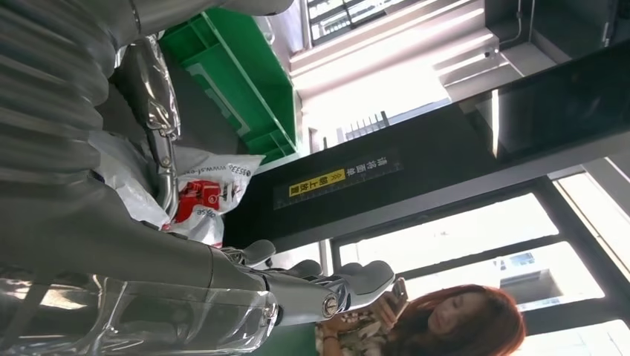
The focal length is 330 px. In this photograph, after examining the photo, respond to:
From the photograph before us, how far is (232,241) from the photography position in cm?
48.8

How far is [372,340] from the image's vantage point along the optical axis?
77.0cm

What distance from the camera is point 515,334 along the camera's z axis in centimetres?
67.3
